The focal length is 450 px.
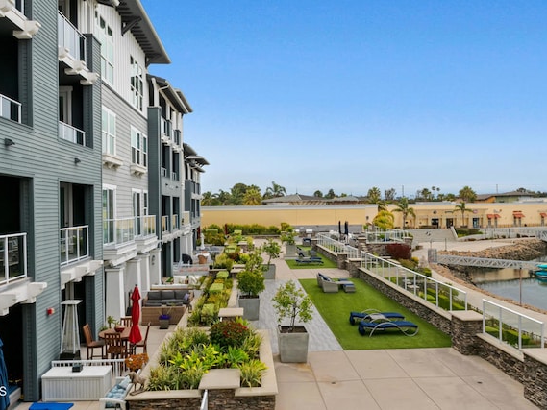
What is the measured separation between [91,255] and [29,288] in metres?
4.43

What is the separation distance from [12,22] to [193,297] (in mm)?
12540

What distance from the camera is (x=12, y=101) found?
31.8 feet

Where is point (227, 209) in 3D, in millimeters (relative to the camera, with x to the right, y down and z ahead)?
(-6423, 672, 62868)

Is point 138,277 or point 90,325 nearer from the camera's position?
point 90,325

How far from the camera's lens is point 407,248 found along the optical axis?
38575mm

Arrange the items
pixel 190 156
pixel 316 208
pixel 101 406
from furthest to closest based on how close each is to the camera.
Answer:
1. pixel 316 208
2. pixel 190 156
3. pixel 101 406

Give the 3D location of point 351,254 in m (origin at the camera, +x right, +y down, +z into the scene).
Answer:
(5.08, 3.27, 29.52)

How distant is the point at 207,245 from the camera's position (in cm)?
4284

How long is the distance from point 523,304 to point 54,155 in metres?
30.3

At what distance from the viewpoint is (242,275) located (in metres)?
17.8

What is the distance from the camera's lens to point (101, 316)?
1434 centimetres

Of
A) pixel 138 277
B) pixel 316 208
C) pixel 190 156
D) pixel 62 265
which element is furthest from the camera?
pixel 316 208

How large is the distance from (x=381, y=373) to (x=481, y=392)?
2309mm

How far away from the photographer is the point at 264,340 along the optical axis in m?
12.1

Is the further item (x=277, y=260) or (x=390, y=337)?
(x=277, y=260)

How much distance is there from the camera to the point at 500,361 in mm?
11663

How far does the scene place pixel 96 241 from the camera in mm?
14220

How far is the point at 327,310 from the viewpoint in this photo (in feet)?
60.6

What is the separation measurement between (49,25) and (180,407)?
30.8ft

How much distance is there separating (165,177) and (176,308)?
10.7 metres

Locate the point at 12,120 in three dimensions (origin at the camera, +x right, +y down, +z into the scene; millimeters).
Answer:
(-5424, -1754, 9369)
